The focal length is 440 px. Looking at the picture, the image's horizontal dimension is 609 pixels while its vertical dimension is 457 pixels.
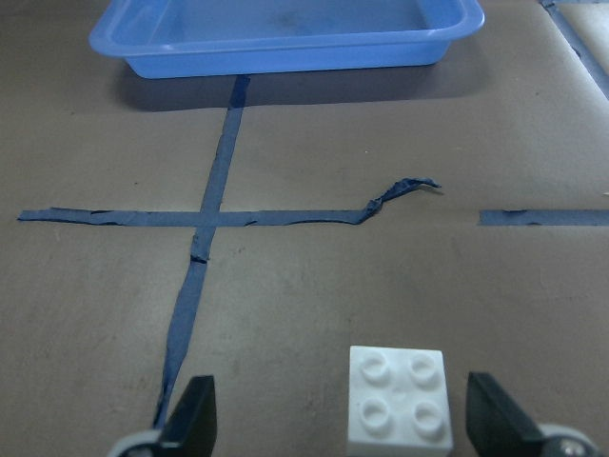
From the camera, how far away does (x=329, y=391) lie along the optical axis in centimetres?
16.7

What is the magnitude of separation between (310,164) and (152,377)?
0.137 metres

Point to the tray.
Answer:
[286,39]

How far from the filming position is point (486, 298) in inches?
7.42

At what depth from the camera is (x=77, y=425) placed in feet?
0.534

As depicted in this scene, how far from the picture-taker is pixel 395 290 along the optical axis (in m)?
0.193

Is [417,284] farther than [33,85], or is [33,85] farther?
[33,85]

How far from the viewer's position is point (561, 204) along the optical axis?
0.221 metres

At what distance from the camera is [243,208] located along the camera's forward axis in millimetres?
230

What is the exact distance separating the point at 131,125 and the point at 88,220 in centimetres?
8.1

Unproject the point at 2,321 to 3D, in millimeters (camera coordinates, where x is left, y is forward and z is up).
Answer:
(133, 193, -41)

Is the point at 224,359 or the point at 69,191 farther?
the point at 69,191

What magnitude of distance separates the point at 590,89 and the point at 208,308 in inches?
10.72

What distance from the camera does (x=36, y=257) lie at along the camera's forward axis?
0.707 ft

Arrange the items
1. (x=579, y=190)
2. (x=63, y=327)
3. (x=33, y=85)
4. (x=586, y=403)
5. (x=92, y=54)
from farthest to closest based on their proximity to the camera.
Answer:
(x=92, y=54)
(x=33, y=85)
(x=579, y=190)
(x=63, y=327)
(x=586, y=403)

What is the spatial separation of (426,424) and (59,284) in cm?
17.0

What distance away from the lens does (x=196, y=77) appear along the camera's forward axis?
0.313 m

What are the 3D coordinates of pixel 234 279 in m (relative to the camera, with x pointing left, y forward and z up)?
(0.033, 0.201, -0.023)
